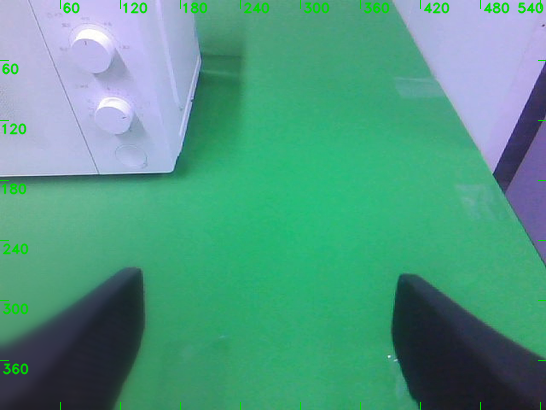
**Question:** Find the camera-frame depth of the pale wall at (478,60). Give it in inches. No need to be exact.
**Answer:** 23

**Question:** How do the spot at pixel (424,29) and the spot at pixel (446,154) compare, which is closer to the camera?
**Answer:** spot at pixel (446,154)

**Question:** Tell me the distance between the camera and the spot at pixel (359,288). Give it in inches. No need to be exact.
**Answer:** 17

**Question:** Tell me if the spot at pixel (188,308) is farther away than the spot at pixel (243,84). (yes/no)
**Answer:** no

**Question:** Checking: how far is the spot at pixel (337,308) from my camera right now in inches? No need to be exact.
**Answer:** 16

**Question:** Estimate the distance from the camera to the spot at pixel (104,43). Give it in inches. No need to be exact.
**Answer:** 16

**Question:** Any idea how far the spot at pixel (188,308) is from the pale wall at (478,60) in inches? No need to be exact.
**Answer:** 19

